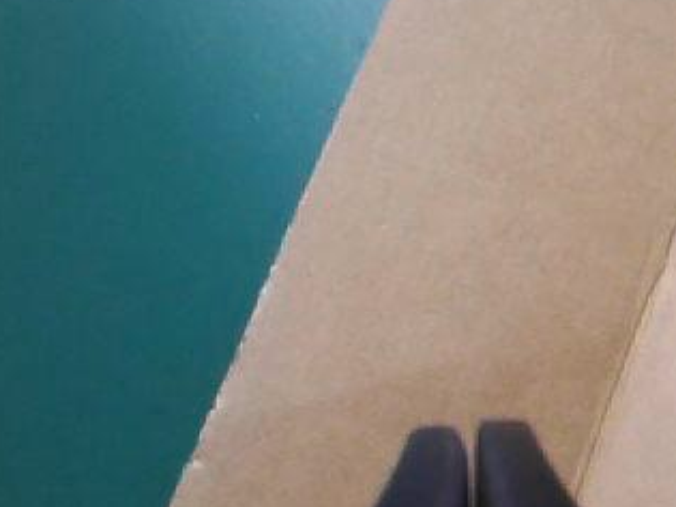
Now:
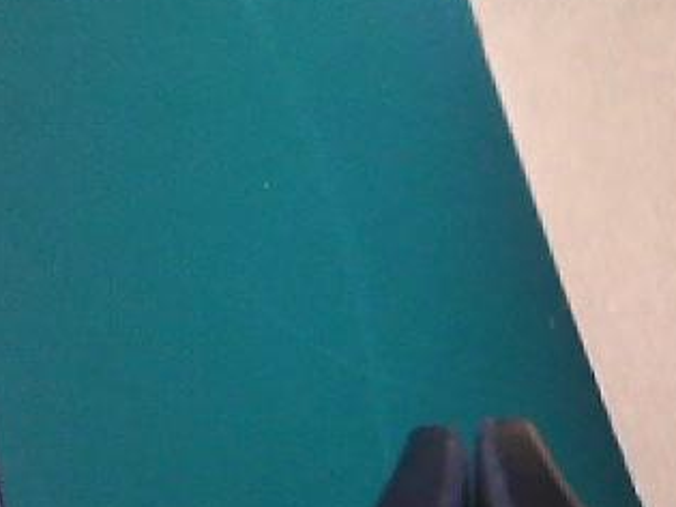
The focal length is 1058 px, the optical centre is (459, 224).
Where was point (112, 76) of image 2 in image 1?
out of view
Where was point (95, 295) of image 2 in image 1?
out of view
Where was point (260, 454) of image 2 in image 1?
out of view
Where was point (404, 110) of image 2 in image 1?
out of view
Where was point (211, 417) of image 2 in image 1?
out of view
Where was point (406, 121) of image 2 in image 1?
out of view
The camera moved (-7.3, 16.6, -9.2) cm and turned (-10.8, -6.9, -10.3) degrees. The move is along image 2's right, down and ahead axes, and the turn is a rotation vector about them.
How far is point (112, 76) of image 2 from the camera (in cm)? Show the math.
In image 1: out of view, so can't triangulate
Depth: about 50.6 cm
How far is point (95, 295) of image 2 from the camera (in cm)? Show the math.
In image 1: out of view, so can't triangulate
Depth: about 48.4 cm
